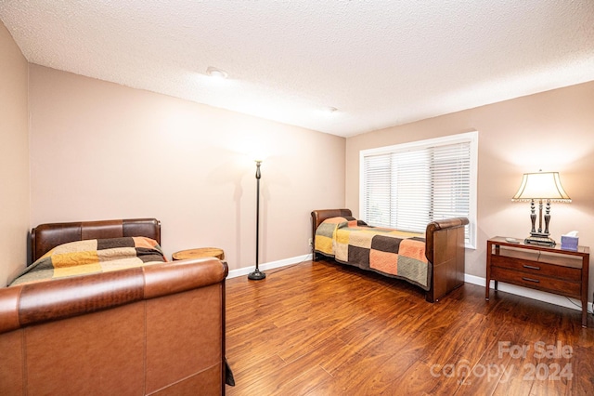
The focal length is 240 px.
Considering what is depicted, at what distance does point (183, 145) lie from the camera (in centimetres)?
301

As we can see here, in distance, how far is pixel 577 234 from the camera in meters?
2.50

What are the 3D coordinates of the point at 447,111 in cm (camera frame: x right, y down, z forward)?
(213, -123, 338)

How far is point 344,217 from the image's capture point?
4570 millimetres

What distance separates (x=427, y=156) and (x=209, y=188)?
3307mm

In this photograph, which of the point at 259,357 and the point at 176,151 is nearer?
the point at 259,357

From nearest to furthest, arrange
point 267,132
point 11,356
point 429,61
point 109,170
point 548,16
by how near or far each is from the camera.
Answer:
point 11,356 < point 548,16 < point 429,61 < point 109,170 < point 267,132

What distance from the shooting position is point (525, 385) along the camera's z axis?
4.95ft

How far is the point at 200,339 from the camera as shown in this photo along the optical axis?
3.74 ft

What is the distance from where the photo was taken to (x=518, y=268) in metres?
2.52

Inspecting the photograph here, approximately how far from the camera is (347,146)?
16.1 ft

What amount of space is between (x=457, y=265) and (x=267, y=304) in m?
2.43

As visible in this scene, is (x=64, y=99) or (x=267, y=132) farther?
(x=267, y=132)

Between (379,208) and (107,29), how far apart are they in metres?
4.23

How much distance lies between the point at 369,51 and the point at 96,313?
2.40 meters

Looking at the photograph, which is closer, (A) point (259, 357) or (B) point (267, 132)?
(A) point (259, 357)

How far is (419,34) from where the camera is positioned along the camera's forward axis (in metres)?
1.77

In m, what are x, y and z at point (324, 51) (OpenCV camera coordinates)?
(0.23, -1.22, 2.00)

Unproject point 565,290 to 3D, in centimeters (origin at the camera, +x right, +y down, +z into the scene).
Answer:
(252, 87, 225)

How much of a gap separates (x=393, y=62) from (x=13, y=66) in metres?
3.08

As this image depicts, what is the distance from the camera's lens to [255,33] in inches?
69.8

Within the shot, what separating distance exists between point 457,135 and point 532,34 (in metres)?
1.71

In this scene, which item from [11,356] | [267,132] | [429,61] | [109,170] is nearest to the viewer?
[11,356]
